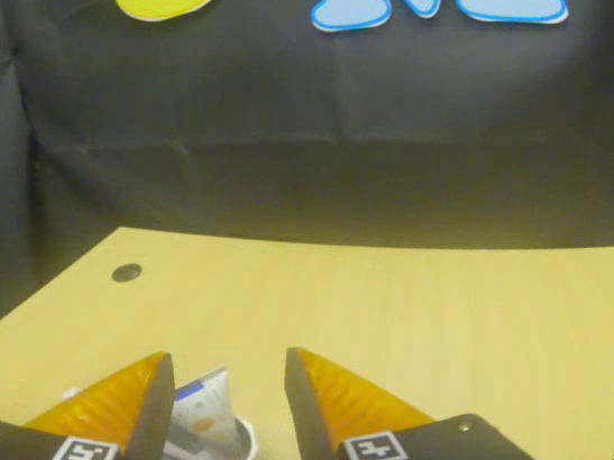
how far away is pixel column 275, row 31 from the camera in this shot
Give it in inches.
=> 19.0 inches
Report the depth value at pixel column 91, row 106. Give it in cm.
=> 64.9 centimeters
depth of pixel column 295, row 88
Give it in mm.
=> 521 millimeters
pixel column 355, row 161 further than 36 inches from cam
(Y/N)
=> N
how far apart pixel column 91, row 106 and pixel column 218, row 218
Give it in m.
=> 0.410 meters
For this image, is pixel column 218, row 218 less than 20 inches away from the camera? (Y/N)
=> N
